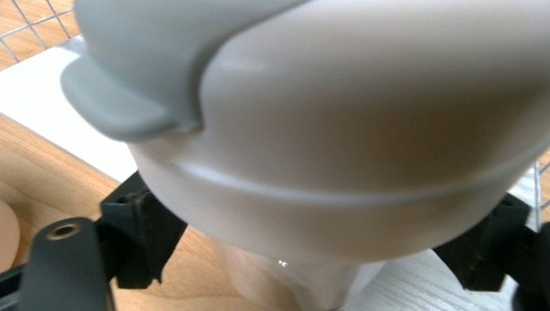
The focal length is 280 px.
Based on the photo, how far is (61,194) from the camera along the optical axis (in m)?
0.176

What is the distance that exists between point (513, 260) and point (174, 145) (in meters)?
0.081

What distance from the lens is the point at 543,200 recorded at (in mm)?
164

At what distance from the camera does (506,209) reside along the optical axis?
2.57 inches

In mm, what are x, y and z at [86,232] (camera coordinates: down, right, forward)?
(17, -42, 62)

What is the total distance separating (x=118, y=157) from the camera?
17.2 cm

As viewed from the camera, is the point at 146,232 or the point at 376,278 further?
the point at 376,278

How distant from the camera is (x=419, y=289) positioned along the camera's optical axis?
12.0cm

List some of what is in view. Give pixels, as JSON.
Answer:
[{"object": "lidded grey cup", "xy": [337, 130]}]

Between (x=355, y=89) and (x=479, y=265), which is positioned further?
(x=479, y=265)

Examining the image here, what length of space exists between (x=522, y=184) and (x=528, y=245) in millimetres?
120

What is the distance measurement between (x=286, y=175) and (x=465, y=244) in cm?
5.9

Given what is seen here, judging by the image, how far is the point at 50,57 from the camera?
25.7cm

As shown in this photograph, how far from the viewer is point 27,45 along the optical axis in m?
0.299

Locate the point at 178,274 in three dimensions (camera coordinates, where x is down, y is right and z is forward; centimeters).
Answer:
(6.0, -4.9, 14.2)

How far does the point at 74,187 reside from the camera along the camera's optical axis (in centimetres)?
17.9

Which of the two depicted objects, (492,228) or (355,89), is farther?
(492,228)
